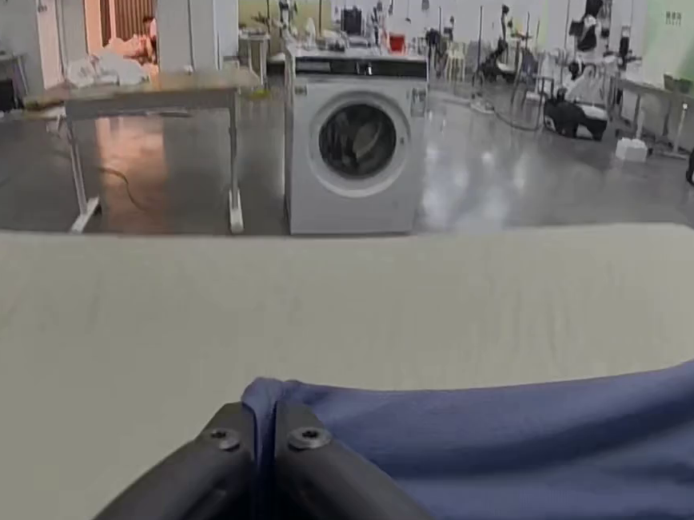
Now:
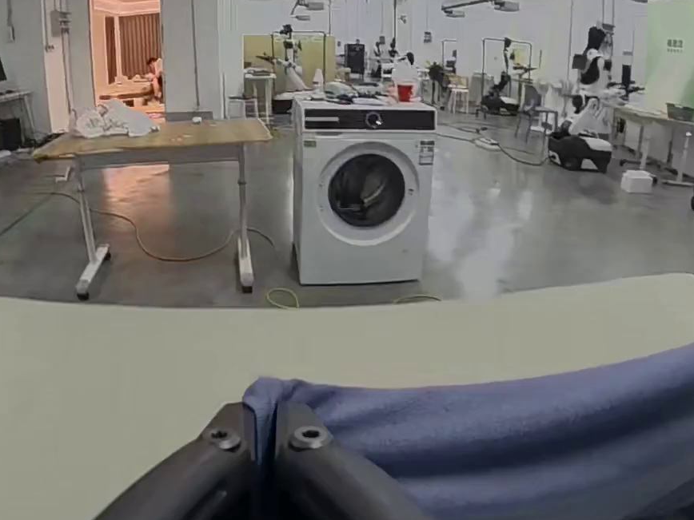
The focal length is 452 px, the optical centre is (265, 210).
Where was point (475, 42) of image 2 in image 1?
[472, 9]
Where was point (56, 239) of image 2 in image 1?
[48, 195]
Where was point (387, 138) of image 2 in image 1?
[379, 87]
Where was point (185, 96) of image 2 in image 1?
[178, 56]
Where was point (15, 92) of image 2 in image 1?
[8, 53]
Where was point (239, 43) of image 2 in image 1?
[234, 4]
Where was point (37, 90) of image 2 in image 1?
[30, 52]
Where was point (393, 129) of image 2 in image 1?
[385, 78]
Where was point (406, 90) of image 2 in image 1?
[398, 41]
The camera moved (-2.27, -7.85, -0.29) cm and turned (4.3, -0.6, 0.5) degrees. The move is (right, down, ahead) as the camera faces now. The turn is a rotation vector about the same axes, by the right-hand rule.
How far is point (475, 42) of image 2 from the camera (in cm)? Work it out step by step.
In image 1: (472, 9)
Lens distortion: too large to triangulate
Estimated depth: about 704.3 cm
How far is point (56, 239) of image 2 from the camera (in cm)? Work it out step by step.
In image 1: (48, 195)
Lens distortion: too large to triangulate
Estimated depth: about 268.8 cm
